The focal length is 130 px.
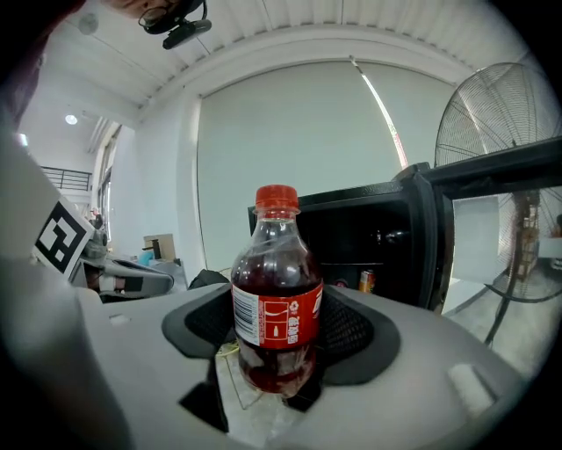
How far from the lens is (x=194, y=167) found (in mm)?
1108

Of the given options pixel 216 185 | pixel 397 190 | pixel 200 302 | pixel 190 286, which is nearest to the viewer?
pixel 200 302

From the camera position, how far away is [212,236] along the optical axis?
3.628ft

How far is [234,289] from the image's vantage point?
0.084 metres

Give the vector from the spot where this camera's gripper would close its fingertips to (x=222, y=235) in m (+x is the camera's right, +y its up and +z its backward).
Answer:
(-0.463, -0.077, -0.970)

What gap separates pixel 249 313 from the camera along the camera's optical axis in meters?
0.075

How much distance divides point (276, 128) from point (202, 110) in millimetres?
987

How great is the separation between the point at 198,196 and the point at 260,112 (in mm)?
936

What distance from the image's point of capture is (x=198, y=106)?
108.9 cm

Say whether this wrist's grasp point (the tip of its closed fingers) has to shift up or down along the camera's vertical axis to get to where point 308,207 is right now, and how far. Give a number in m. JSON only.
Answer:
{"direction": "up", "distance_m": 0.078}

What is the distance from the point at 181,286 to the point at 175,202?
68.6cm

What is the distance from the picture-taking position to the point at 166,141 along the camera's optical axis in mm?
965

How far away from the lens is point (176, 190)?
36.70 inches

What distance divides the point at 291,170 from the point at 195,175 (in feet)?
2.999

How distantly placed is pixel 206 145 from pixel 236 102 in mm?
517

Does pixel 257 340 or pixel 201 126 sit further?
pixel 201 126

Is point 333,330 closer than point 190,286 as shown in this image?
Yes

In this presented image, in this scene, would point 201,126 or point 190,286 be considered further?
point 201,126

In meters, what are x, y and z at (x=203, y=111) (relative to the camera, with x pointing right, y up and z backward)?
(-0.824, 1.202, -1.105)

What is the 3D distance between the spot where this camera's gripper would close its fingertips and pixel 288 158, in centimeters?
95.6

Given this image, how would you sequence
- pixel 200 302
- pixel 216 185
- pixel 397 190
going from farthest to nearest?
pixel 216 185 → pixel 397 190 → pixel 200 302

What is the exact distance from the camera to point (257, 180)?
978mm

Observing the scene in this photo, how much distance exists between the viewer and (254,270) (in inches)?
3.17

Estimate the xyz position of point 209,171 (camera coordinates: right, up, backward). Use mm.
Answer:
(-619, 435, -1087)

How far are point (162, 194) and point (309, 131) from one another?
1362 millimetres

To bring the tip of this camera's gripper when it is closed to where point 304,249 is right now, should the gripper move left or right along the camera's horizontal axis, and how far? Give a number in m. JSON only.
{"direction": "right", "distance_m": 0.026}

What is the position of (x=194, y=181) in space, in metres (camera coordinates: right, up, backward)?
(-0.788, 0.363, -1.111)
